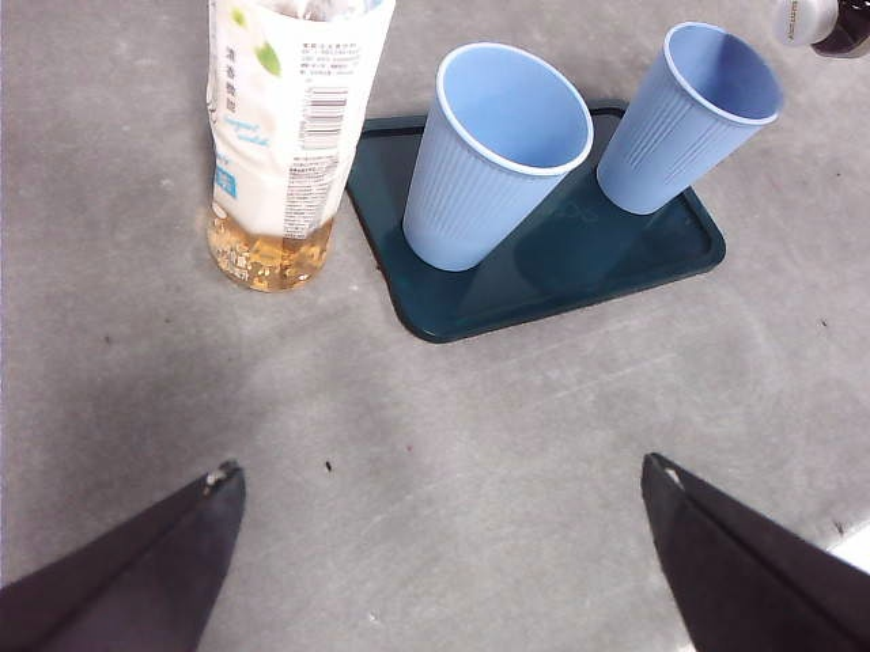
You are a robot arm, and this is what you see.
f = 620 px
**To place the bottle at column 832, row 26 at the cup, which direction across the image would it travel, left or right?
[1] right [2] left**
[2]

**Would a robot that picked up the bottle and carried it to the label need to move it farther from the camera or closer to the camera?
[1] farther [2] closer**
[2]

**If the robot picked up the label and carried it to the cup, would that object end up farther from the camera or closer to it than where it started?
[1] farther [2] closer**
[1]

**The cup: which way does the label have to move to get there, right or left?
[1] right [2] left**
[1]

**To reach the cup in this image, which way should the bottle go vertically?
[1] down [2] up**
[1]

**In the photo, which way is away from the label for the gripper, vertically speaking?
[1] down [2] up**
[1]

